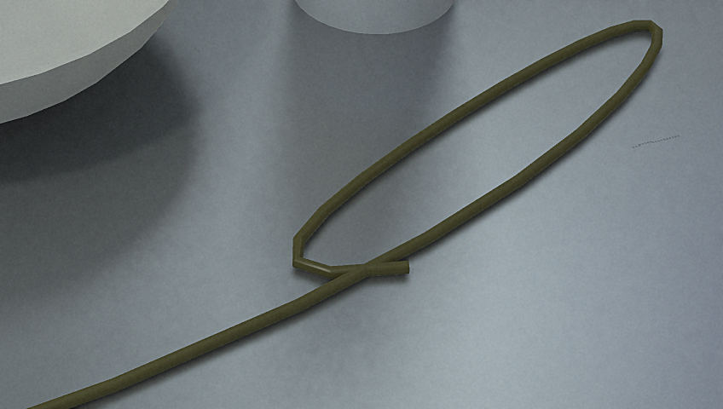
- Which sits further from the lens, pixel 506,329 or pixel 594,116?
- pixel 594,116
- Guess how far pixel 481,93 is from the lens. (Unit: mm)
- approximately 512 millimeters
- Under 190 millimeters from the camera, pixel 338,266?
- no
- Looking at this photo, what's the depth of pixel 155,6 in mm?
- approximately 470 millimeters
- how far pixel 481,93 from pixel 558,366
(Unit: mm)
- approximately 118 millimeters
